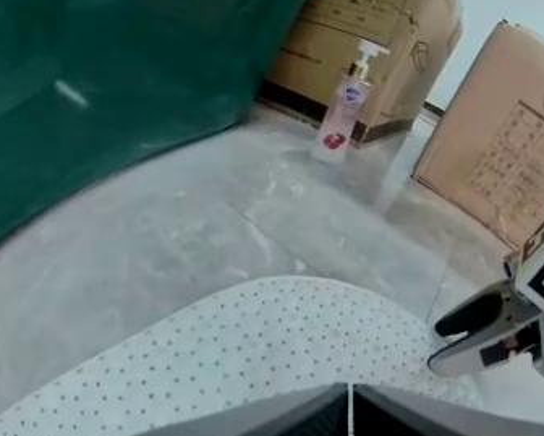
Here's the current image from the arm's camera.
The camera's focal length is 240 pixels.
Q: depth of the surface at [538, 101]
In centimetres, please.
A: 30.2 centimetres
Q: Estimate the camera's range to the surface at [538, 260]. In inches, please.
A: 3.9 inches
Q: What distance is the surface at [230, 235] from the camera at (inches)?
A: 12.5 inches
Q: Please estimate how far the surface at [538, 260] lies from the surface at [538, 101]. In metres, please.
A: 0.501 metres
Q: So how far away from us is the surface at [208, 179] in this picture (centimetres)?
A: 40.5 centimetres
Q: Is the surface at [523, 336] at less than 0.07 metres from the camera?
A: No
